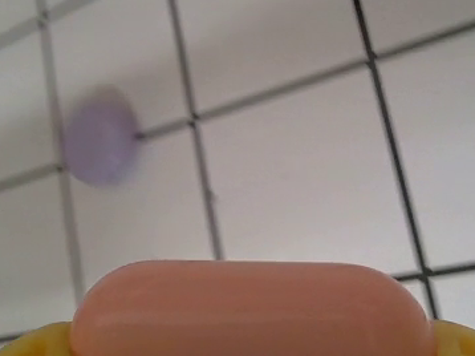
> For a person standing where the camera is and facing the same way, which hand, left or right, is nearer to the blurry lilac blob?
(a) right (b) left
b
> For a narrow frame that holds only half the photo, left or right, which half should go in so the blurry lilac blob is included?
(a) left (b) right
a
